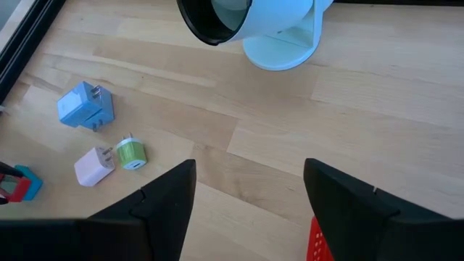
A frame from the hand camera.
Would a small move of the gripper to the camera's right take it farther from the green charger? Yes
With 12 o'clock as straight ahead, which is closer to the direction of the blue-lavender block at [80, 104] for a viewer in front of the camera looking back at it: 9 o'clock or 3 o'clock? 3 o'clock
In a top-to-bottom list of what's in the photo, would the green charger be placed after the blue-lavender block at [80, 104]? Yes
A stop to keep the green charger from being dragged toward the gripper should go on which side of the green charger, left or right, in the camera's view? Right
